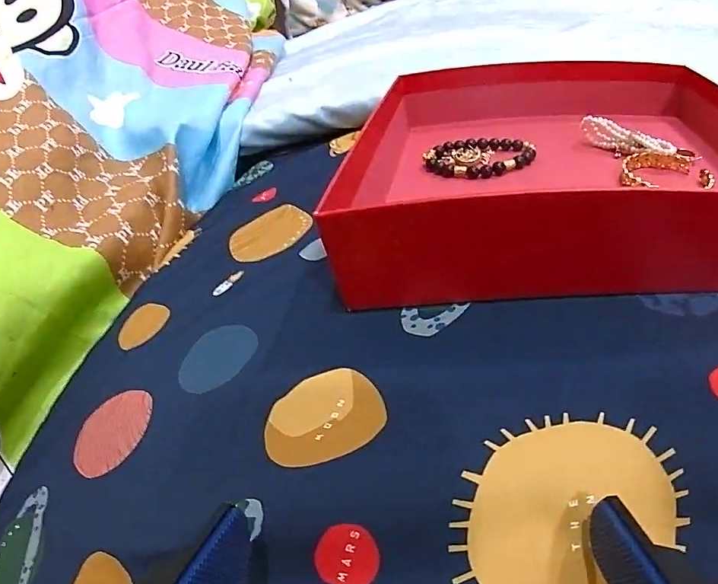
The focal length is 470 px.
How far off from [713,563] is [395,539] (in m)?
0.09

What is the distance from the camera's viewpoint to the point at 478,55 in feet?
1.43

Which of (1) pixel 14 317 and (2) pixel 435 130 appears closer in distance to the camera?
(1) pixel 14 317

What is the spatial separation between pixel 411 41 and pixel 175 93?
0.981 ft

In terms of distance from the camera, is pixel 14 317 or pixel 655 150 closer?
pixel 14 317

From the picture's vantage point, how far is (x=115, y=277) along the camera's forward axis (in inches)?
11.55

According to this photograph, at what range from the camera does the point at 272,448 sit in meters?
0.16

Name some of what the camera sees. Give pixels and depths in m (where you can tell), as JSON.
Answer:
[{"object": "gold bracelet", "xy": [652, 169]}, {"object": "pale blue blanket", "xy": [528, 38], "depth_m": 0.479}, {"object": "pearl bracelet", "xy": [624, 133]}, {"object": "dark beaded bracelet", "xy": [477, 157]}, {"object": "red tray", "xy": [592, 256], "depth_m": 0.161}]

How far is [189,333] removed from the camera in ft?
0.76

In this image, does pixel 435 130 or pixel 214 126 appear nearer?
pixel 435 130

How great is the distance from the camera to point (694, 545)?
89 mm

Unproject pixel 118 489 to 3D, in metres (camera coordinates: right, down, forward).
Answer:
(-0.102, 0.075, 0.162)

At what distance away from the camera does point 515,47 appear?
44.2 cm

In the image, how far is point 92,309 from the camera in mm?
274

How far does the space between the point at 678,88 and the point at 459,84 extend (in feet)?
0.60

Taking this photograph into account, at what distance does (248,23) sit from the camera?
24.12 inches

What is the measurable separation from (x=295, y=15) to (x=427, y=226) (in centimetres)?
112.3

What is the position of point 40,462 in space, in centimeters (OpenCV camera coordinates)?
(-16.9, 7.8, 19.0)
